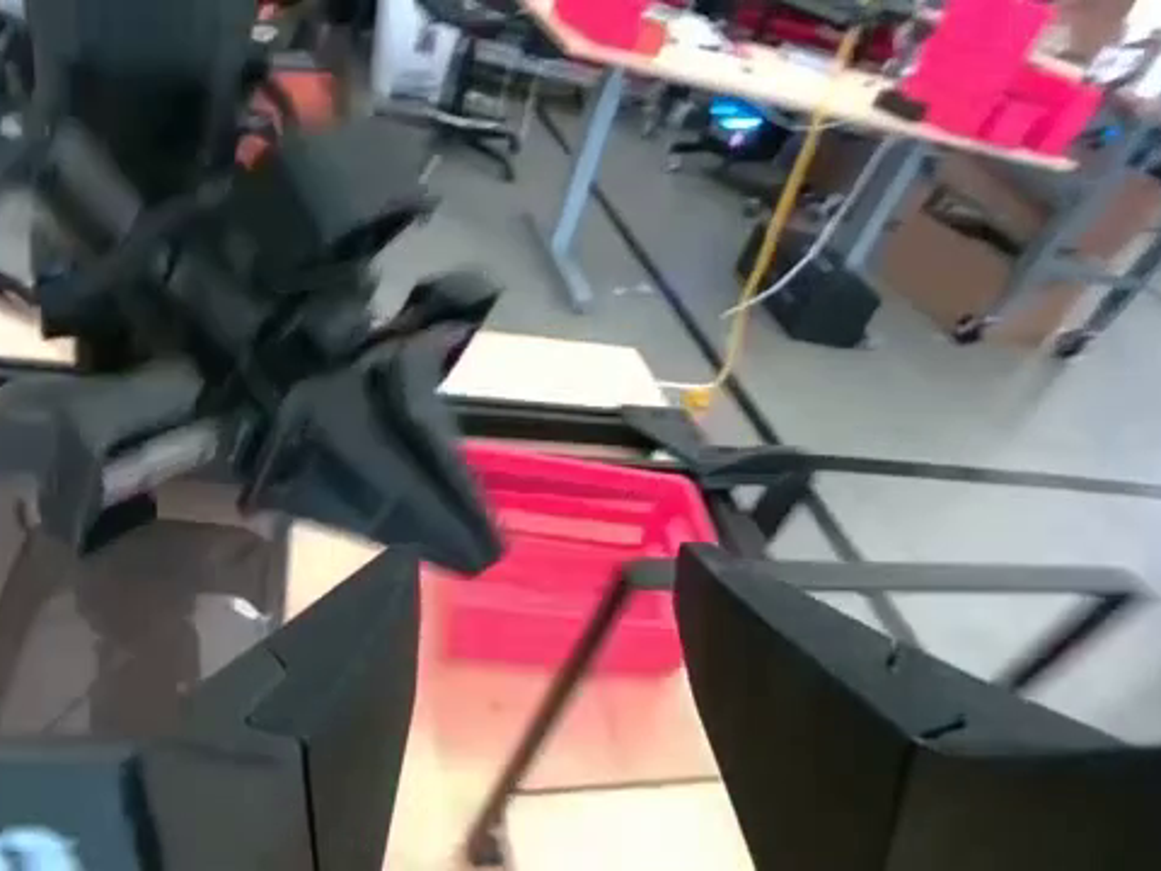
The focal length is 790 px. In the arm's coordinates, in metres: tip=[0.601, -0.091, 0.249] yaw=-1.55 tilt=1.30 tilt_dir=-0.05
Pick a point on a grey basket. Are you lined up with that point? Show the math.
Grey basket: pixel (59, 608)
Where the gripper would land, going straight down: below the image
Offset right in the image ≈ -0.149 m
Offset up in the image ≈ 0.161 m
Image right, in the arm's axes = (cos(yaw), sin(yaw)) = (cos(-1.55), sin(-1.55)) = (0.021, -1.000)
Image up, in the arm's axes = (-sin(yaw), cos(yaw)) = (1.000, 0.021)
Move = offset right × image right + offset up × image up = -0.149 × (0.021, -1.000) + 0.161 × (1.000, 0.021) = (0.158, 0.152) m
Goal = tip + move = (0.601, -0.091) + (0.158, 0.152) = (0.759, 0.061) m
Distance to move = √(0.158² + 0.152²) = 0.219 m
Lined up (within 0.02 m)? 0.219 ≥ 0.02, so no
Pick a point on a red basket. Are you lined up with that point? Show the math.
Red basket: pixel (552, 569)
Where the gripper would land, going straight down: below the image
Offset right in the image ≈ 0.089 m
Offset up in the image ≈ 0.235 m
Image right, in the arm's axes = (cos(yaw), sin(yaw)) = (cos(-1.55), sin(-1.55)) = (0.021, -1.000)
Image up, in the arm's axes = (-sin(yaw), cos(yaw)) = (1.000, 0.021)
Move = offset right × image right + offset up × image up = 0.089 × (0.021, -1.000) + 0.235 × (1.000, 0.021) = (0.237, -0.084) m
Goal = tip + move = (0.601, -0.091) + (0.237, -0.084) = (0.838, -0.175) m
Distance to move = √(0.237² + (-0.084)²) = 0.251 m
Lined up (within 0.02 m)? 0.251 ≥ 0.02, so no
